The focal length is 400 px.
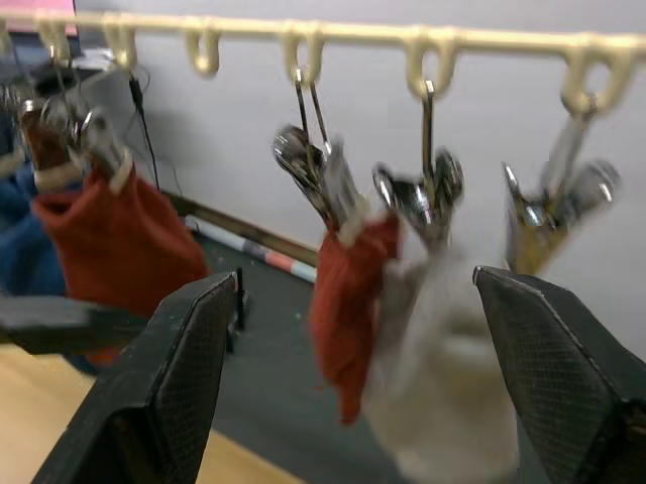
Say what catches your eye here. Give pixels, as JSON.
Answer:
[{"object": "light grey sock", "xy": [444, 383]}]

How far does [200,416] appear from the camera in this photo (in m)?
0.074

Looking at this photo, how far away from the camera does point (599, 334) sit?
6.7 cm

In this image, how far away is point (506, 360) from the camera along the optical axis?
0.090 metres

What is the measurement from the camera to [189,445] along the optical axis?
70 mm

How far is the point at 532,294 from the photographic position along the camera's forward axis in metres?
0.080

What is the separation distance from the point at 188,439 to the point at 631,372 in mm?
74

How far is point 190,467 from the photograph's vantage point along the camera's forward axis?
7.1 centimetres

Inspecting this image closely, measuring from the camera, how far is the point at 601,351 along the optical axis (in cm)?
6.4

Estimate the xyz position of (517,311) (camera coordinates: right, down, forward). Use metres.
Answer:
(0.041, 0.015, 0.085)

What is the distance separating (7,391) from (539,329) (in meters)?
0.479

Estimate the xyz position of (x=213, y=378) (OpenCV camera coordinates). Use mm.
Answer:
(-23, 28, 80)

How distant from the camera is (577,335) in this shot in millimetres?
68

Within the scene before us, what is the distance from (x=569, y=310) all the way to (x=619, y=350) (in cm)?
1.0
